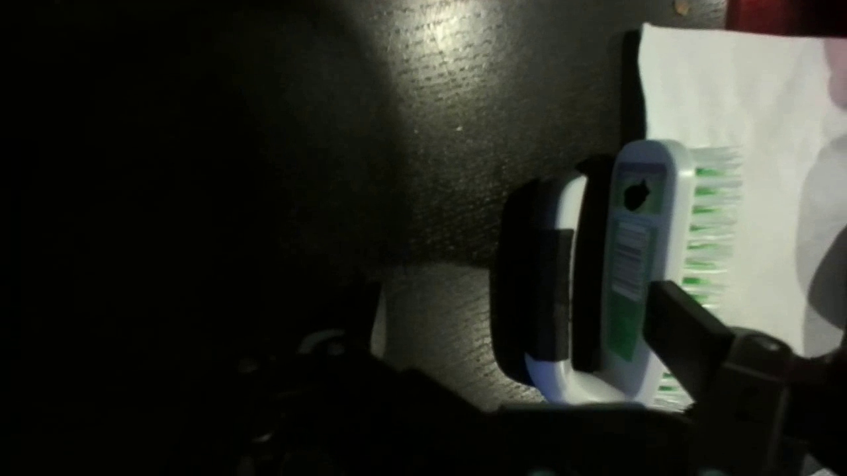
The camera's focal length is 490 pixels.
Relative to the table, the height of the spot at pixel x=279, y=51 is 0in.
